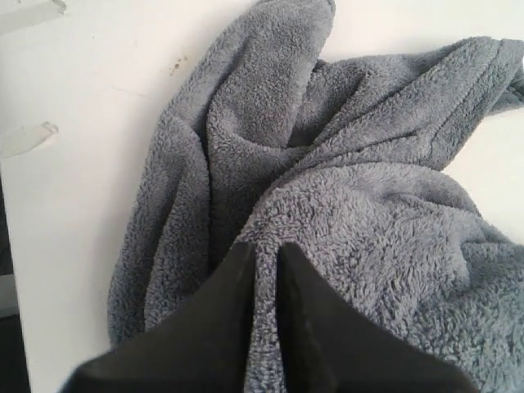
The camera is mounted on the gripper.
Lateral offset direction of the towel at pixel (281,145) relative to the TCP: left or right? right
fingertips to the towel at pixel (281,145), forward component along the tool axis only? 16.5 cm
